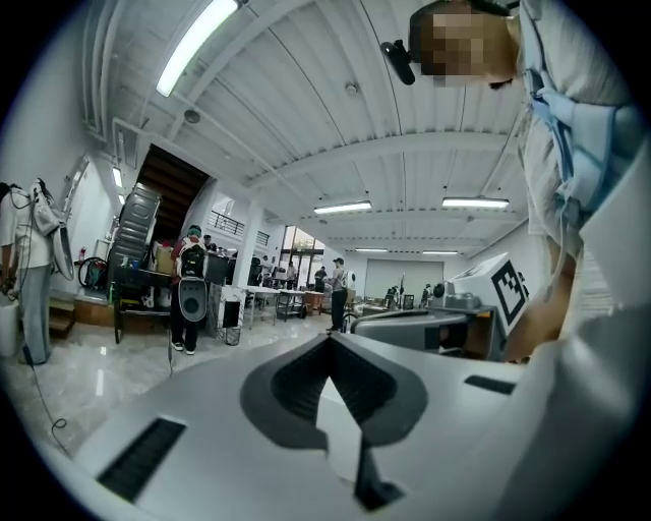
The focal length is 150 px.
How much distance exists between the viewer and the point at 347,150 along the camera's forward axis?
1764mm

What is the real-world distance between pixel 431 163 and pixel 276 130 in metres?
2.23

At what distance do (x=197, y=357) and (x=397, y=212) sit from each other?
4.33 metres

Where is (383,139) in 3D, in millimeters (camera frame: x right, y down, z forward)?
(716, -1494, 1547)

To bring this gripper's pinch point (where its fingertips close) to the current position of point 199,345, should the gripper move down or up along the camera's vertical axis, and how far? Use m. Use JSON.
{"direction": "down", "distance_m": 1.086}

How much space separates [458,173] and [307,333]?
13.200ft

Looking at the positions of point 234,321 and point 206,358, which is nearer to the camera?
point 206,358

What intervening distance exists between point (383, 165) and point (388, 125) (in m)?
0.69

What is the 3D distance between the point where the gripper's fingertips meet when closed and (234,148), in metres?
2.93

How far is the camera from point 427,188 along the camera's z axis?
7.543ft

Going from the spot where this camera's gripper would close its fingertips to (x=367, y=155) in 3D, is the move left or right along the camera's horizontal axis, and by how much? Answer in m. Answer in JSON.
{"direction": "right", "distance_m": 0.515}

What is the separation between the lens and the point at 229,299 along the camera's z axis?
213.5cm

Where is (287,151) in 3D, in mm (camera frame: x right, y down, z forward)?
(-587, -1656, 2000)

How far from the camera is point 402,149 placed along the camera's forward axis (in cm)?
146.3

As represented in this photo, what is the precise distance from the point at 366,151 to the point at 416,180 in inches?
45.76

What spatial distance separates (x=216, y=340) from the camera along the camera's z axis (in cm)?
183.9

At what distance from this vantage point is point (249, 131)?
63.38 inches

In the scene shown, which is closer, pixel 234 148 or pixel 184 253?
pixel 184 253

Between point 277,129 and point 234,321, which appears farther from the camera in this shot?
point 234,321

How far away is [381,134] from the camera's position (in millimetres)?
1531

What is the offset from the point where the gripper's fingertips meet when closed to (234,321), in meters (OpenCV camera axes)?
(-1.509, 0.945, 2.089)

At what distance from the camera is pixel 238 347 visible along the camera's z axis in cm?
184.0

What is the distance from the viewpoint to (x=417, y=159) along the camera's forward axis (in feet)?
5.78

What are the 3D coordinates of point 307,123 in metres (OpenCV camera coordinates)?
(-0.228, -1.693, 1.519)

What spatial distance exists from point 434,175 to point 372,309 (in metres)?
2.53
